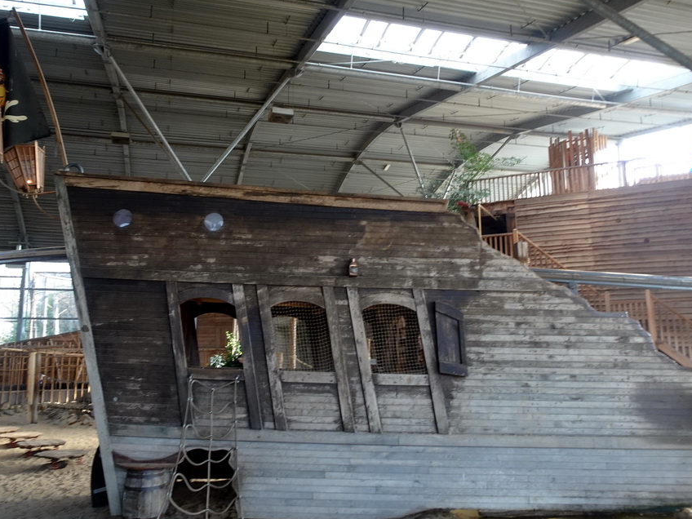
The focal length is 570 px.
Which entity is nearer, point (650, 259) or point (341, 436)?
point (341, 436)

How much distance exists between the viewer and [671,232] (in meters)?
13.3

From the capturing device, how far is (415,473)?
6898 mm

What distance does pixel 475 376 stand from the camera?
7173mm

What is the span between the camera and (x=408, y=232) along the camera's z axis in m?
7.27

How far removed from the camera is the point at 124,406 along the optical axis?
6.63m

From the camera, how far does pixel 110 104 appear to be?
14.4 m

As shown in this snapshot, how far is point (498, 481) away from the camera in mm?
7040

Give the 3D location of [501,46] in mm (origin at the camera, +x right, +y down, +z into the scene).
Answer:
(3591, -4941, 13269)

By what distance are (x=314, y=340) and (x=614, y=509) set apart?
430 cm

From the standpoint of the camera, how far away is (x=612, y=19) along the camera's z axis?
8.54m

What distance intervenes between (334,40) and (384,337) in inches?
295

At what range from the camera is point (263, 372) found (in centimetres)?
682

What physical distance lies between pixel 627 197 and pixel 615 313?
736 centimetres

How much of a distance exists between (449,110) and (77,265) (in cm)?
1218

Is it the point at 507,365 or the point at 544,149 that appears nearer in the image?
the point at 507,365

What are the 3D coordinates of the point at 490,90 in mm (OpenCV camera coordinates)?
(3579, -4174, 14184)

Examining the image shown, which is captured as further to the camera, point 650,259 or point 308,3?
point 650,259

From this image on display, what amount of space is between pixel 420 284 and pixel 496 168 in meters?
14.1

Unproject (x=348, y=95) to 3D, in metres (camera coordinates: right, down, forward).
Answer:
(0.05, -4.25, 14.64)

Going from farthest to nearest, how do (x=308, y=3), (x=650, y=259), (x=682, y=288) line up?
(x=650, y=259) → (x=308, y=3) → (x=682, y=288)

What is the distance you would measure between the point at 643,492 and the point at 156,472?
6.01 metres

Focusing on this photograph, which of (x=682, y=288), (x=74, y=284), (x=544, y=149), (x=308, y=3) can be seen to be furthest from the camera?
(x=544, y=149)
